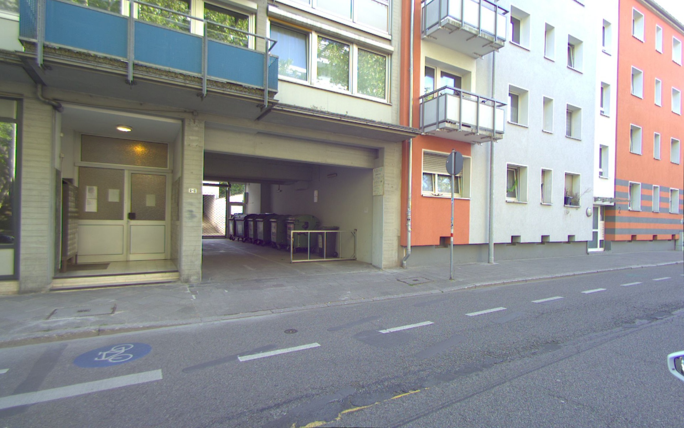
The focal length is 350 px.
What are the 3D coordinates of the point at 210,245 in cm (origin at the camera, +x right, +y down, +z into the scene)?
(-562, 115, 1465)

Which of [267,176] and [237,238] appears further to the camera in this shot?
[237,238]

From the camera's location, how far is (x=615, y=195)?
1581 centimetres

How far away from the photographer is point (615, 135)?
1681 centimetres

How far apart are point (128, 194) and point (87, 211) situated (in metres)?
0.96

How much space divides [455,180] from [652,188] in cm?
1505

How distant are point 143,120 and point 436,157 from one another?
27.0 feet

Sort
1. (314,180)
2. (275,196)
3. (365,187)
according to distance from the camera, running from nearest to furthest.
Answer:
1. (365,187)
2. (314,180)
3. (275,196)

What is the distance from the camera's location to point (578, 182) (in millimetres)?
15223

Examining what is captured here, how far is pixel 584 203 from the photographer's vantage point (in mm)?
15486

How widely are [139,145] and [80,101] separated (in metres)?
2.68

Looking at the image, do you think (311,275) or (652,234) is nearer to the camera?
(311,275)

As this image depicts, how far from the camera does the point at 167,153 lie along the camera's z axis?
945 cm

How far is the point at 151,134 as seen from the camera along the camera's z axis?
9043 mm

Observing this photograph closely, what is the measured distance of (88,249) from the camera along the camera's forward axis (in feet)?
28.3

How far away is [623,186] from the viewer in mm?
17322

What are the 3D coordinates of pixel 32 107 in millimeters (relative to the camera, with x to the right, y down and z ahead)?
(-5484, -1834, 6157)

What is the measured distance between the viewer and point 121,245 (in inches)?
354

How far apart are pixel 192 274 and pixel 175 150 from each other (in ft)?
9.37

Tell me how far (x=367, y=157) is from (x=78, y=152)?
7.42 meters

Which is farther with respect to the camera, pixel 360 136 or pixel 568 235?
pixel 568 235

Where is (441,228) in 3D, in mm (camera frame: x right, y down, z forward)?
(3061, 343, 11053)

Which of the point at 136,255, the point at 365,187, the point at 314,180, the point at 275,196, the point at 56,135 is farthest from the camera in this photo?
the point at 275,196
